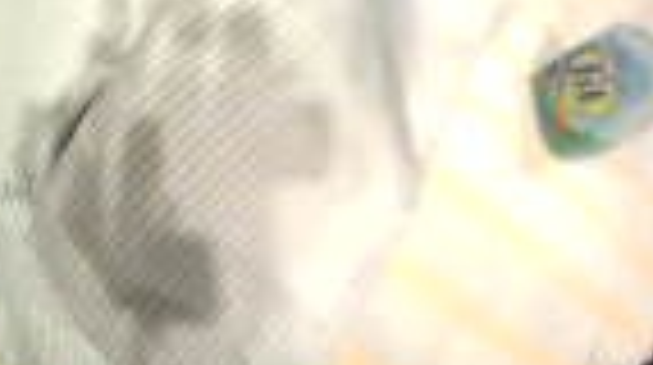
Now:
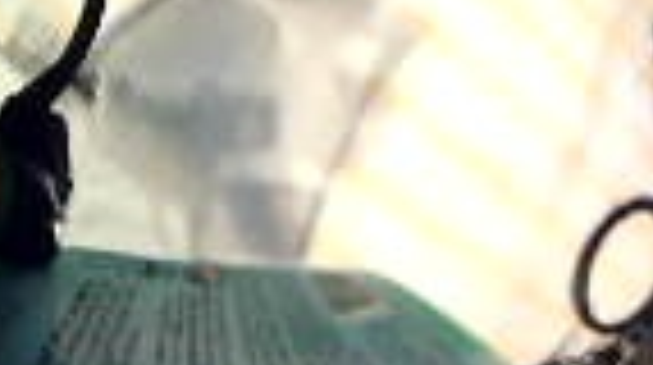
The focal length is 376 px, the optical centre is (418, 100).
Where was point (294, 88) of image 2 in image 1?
[438, 18]
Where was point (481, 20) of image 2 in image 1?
[566, 7]
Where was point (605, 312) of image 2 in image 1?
out of view
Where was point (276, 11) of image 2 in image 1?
out of view
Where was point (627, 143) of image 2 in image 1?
out of view
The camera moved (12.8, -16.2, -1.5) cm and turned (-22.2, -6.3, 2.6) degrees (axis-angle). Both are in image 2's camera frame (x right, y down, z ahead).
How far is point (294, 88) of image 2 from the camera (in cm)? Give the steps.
In image 1: (438, 18)
Lens distortion: small
Corrected for the turn = (438, 18) rotated by (22.2, 6.3, -2.6) degrees = (480, -163)
Shift in y = -163 - 88 = -251 px
Pixels from centre = -163 - 100 = -263 px
Depth = (focal length * move down - pixels from centre * move ahead) / shift = (376 * (-16.2) - (-263) * (-1.5)) / (-251) = (-6091.2 - 394.5) / (-251) = -6485.7 / (-251) = 25.8 cm
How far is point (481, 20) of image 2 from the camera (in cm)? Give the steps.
In image 1: (566, 7)
Lens distortion: too large to triangulate
Depth by eye ≈ 28.9 cm
